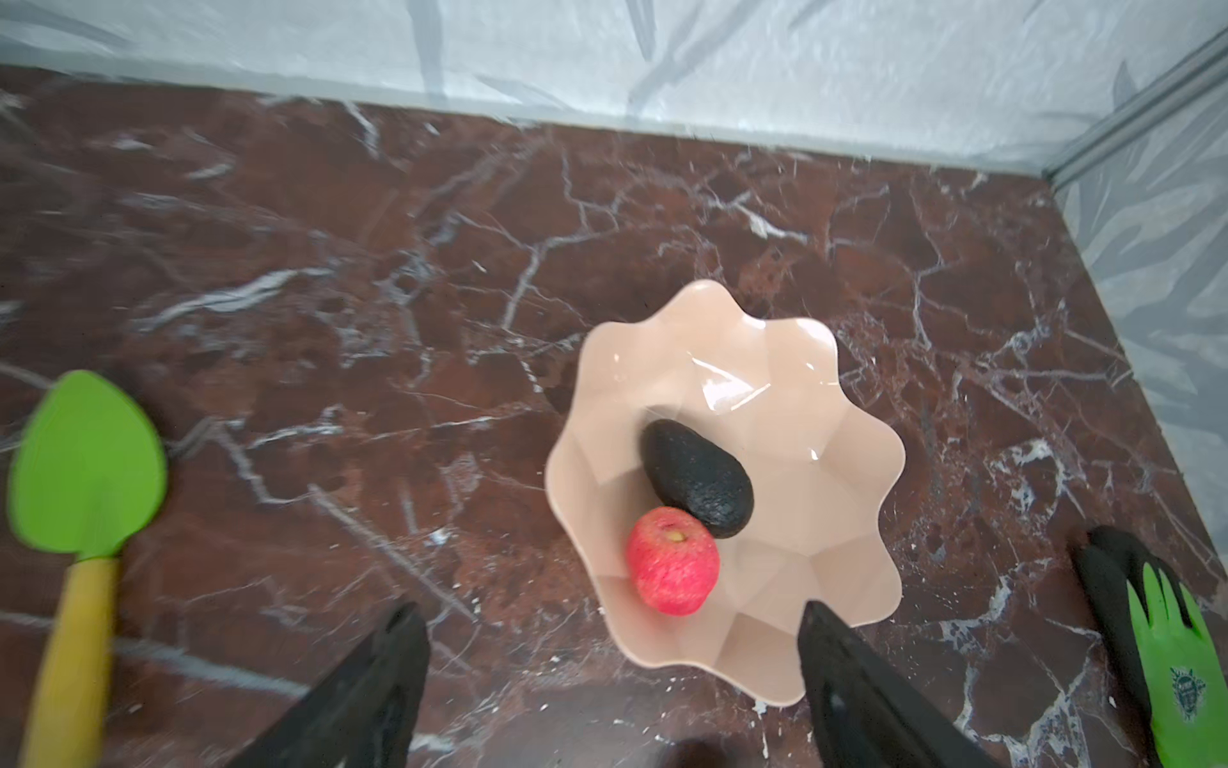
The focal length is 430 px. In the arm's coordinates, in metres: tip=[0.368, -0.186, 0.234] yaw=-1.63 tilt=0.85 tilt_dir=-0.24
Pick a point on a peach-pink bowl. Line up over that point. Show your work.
Peach-pink bowl: at (735, 374)
Where the gripper would land: (542, 583)
Gap right in the picture ≈ 0.148 m
Gap up in the picture ≈ 0.145 m
Picture right, in the arm's axes = (cos(yaw), sin(yaw)) = (cos(-1.63), sin(-1.63)) = (-0.059, -0.998)
Picture up, in the arm's axes = (-sin(yaw), cos(yaw)) = (0.998, -0.059)
Move = gap right * picture right + gap up * picture up = 0.148 * (-0.059, -0.998) + 0.145 * (0.998, -0.059) = (0.136, -0.156) m
New position = tip + move = (0.368, -0.186) + (0.136, -0.156) = (0.504, -0.342) m
Distance to move = sqrt(0.136^2 + (-0.156)^2) = 0.207 m
Lined up already (within 0.02 m)? 0.207 >= 0.02, so no
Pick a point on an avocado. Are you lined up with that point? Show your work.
Avocado: at (701, 481)
Where the gripper would land: (542, 583)
Gap right in the picture ≈ 0.098 m
Gap up in the picture ≈ 0.059 m
Picture right, in the arm's axes = (cos(yaw), sin(yaw)) = (cos(-1.63), sin(-1.63)) = (-0.059, -0.998)
Picture up, in the arm's axes = (-sin(yaw), cos(yaw)) = (0.998, -0.059)
Move = gap right * picture right + gap up * picture up = 0.098 * (-0.059, -0.998) + 0.059 * (0.998, -0.059) = (0.053, -0.101) m
New position = tip + move = (0.368, -0.186) + (0.053, -0.101) = (0.421, -0.287) m
Distance to move = sqrt(0.053^2 + (-0.101)^2) = 0.114 m
Lined up (within 0.02 m)? 0.114 >= 0.02, so no
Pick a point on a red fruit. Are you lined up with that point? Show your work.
Red fruit: at (671, 545)
Where the gripper would land: (542, 583)
Gap right in the picture ≈ 0.069 m
Gap up in the picture ≈ 0.021 m
Picture right, in the arm's axes = (cos(yaw), sin(yaw)) = (cos(-1.63), sin(-1.63)) = (-0.059, -0.998)
Picture up, in the arm's axes = (-sin(yaw), cos(yaw)) = (0.998, -0.059)
Move = gap right * picture right + gap up * picture up = 0.069 * (-0.059, -0.998) + 0.021 * (0.998, -0.059) = (0.017, -0.070) m
New position = tip + move = (0.368, -0.186) + (0.017, -0.070) = (0.385, -0.256) m
Distance to move = sqrt(0.017^2 + (-0.070)^2) = 0.072 m
Lined up (within 0.02 m)? 0.072 >= 0.02, so no
